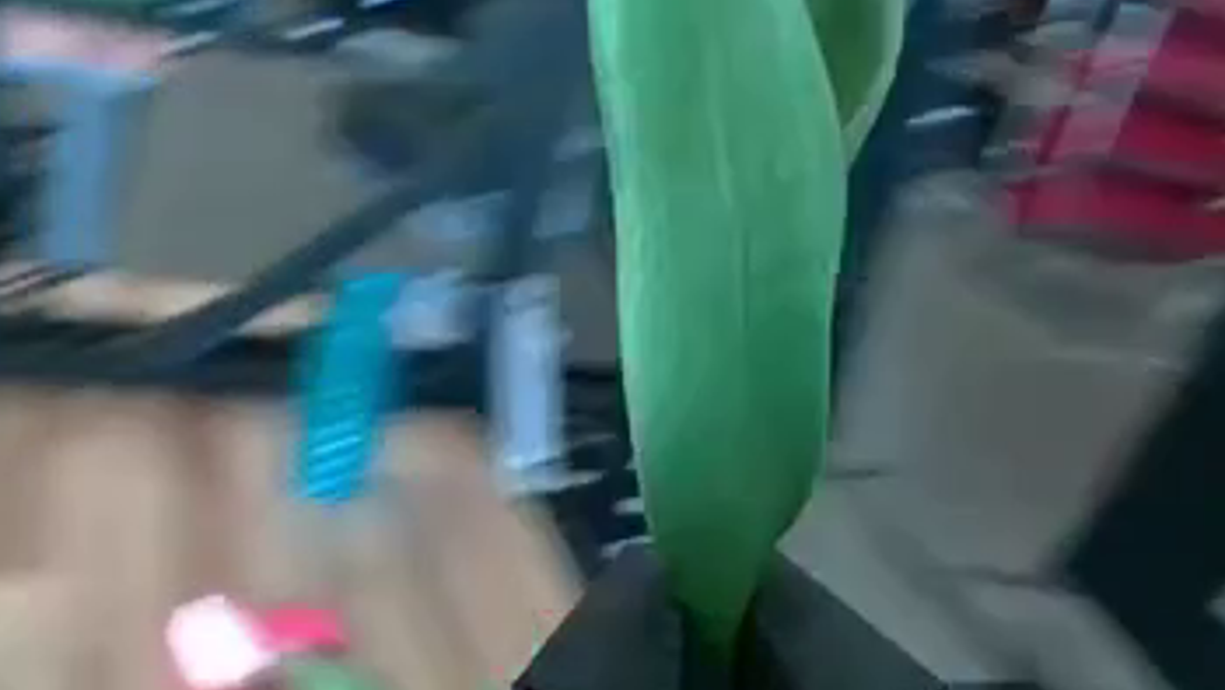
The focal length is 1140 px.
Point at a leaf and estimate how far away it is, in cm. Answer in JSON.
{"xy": [722, 138], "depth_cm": 8.9}
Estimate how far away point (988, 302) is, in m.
4.820
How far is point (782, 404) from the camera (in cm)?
9.3
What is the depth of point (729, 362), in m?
0.092
